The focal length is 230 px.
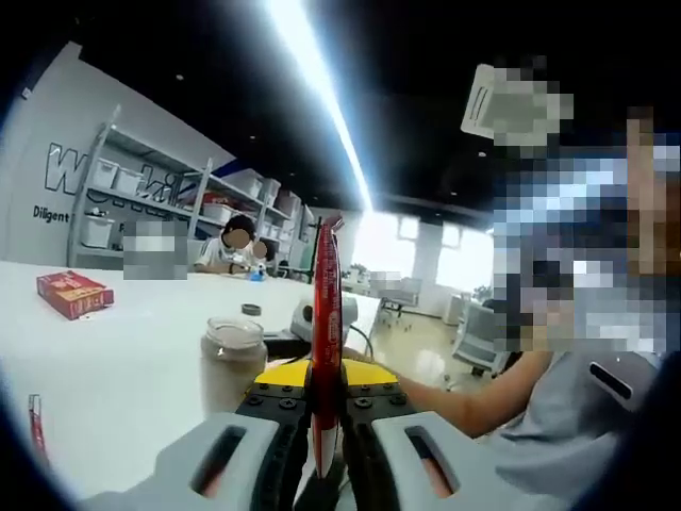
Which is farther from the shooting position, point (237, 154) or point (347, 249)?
point (347, 249)

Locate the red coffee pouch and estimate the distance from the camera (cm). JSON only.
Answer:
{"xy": [326, 320], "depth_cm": 9.9}

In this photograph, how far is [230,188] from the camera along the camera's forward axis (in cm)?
292.6

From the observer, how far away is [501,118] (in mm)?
1290

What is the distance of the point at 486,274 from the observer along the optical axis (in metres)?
4.363

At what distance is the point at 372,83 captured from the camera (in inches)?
64.39

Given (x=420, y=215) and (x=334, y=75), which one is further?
(x=420, y=215)

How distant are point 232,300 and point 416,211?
4867 mm

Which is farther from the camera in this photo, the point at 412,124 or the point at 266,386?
the point at 412,124

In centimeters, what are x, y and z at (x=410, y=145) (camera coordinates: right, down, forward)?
(100.7, -148.1, 258.2)

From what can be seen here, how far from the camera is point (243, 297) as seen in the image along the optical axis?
1016 mm

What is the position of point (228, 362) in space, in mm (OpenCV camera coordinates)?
(-101, 100, 182)

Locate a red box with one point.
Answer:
[73,295]

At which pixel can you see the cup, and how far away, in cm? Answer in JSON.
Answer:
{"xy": [233, 363], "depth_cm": 18.2}

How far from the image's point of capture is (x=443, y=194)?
12.348 ft

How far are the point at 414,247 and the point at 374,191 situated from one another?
5.254 feet

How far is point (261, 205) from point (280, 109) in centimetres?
184.9

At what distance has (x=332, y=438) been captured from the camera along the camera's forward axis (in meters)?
0.085

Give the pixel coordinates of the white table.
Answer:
(118,363)

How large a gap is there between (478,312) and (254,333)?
2096 mm

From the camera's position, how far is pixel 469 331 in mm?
1792
